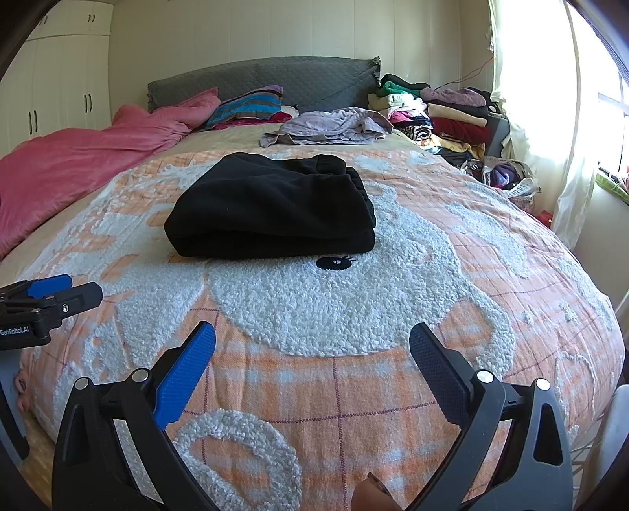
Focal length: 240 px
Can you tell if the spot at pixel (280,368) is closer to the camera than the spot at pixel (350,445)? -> Nope.
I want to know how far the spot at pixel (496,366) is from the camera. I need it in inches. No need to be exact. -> 5
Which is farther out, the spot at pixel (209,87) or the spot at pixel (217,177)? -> spot at pixel (209,87)
